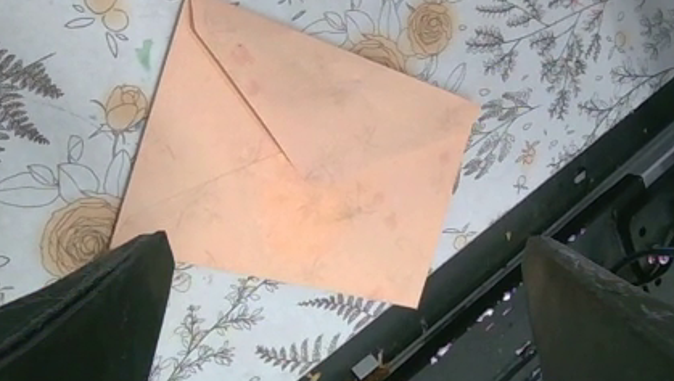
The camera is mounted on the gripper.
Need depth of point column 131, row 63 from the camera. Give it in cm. 28.0 cm
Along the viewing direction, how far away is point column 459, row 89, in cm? 35.8 cm
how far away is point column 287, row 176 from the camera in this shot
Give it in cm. 31.7 cm
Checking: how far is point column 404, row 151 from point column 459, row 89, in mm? 47 mm
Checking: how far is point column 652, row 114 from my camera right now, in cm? 45.2 cm
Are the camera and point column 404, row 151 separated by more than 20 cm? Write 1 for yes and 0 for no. 1
